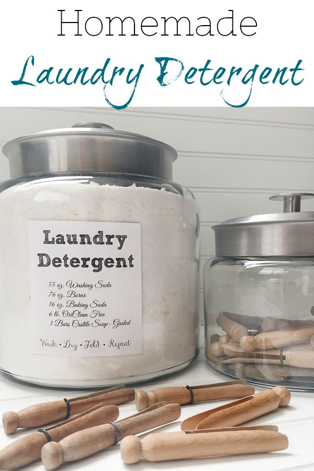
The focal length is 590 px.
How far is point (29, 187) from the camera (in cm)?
55.8
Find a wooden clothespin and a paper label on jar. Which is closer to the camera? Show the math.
Wooden clothespin: pixel (203, 444), depth: about 44.3 cm
Paper label on jar: pixel (86, 288), depth: about 55.1 cm
Comparison: 44.3 < 55.1
Closer: wooden clothespin
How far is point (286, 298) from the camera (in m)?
0.566
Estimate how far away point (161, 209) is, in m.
0.576
